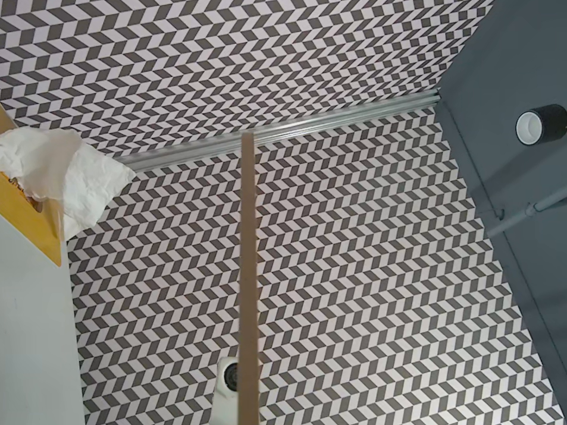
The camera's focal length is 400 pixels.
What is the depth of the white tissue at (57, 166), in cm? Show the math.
True size ~ 8.5 cm
Edge pixels: (28, 195), (83, 142)
Size in pixels = sqrt((83 - 28)**2 + (195 - 142)**2) = 76 px
Distance = focal length * true size / size in pixels = 400 * 8.5 / 76 = 44.7 cm
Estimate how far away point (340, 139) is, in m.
1.016
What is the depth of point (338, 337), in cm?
86.6
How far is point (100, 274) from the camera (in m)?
0.886
